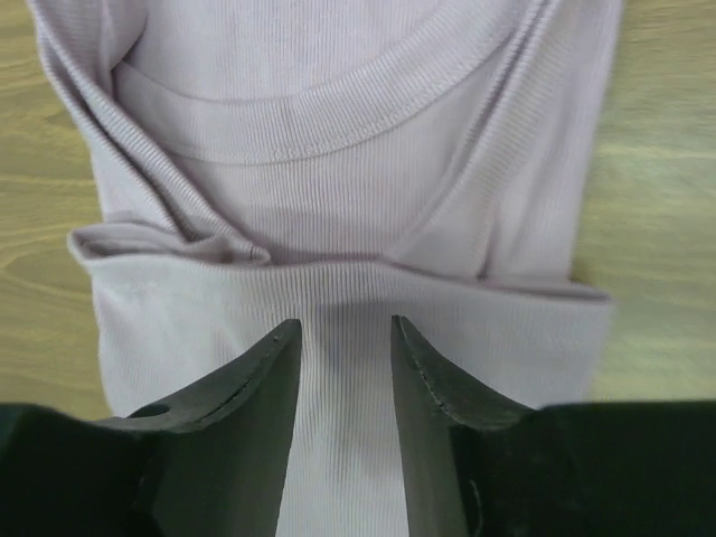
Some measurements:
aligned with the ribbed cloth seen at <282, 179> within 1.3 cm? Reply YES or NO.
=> NO.
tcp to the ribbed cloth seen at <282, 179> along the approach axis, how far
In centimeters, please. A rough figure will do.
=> About 6 cm, forward only.
